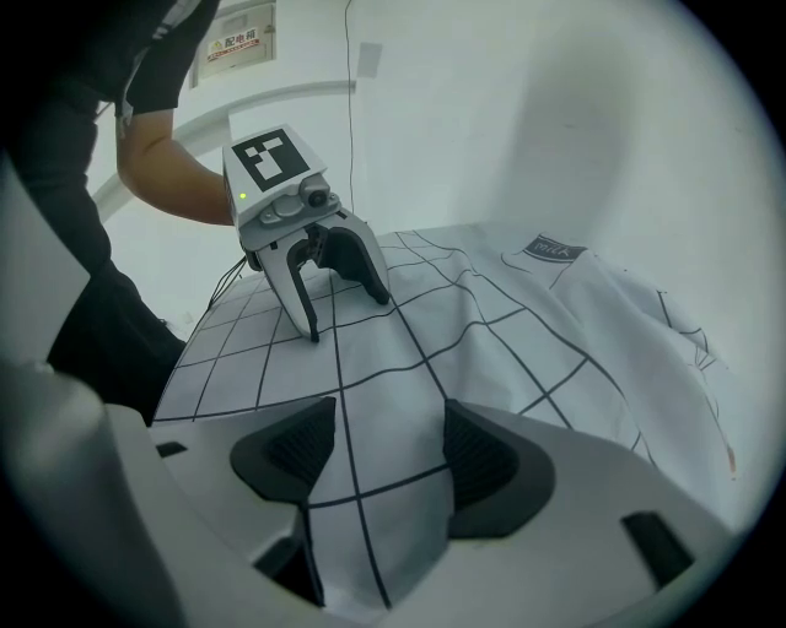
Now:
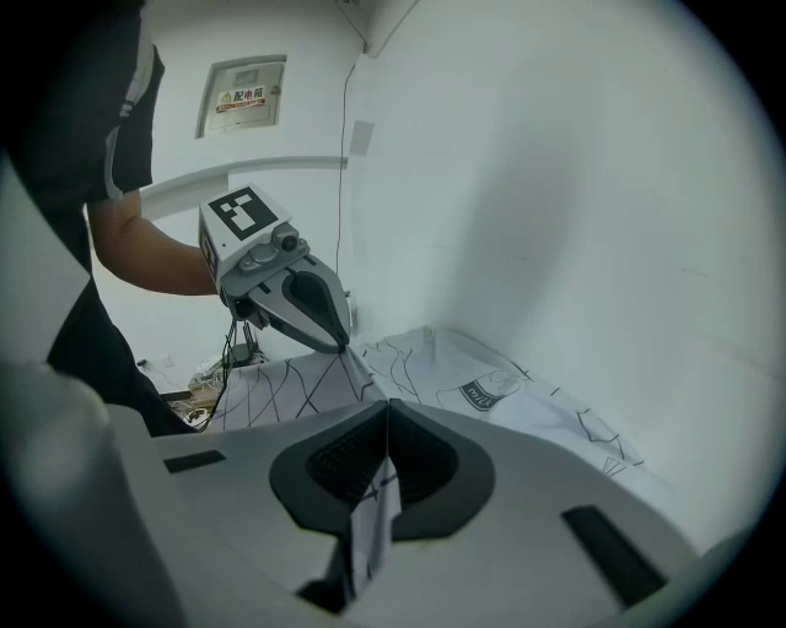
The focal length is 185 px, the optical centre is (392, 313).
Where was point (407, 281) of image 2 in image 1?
[433, 187]
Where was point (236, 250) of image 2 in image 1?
moved
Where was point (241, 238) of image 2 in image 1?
moved
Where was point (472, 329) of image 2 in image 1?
[516, 218]
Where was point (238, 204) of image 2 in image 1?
moved
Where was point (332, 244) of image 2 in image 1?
[345, 171]
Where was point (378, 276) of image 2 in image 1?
[399, 194]
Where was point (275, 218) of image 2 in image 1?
moved
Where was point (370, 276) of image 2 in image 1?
[389, 198]
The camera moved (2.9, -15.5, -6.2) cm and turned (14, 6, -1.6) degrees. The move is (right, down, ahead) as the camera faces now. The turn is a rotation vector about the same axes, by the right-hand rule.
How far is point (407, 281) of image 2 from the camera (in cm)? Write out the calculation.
Same point in image 1: (433, 187)
Lens distortion: too large to triangulate
Depth ≈ 72.6 cm
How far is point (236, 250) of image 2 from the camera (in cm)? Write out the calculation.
Same point in image 1: it moved, so can't triangulate
Depth ≈ 13.6 cm
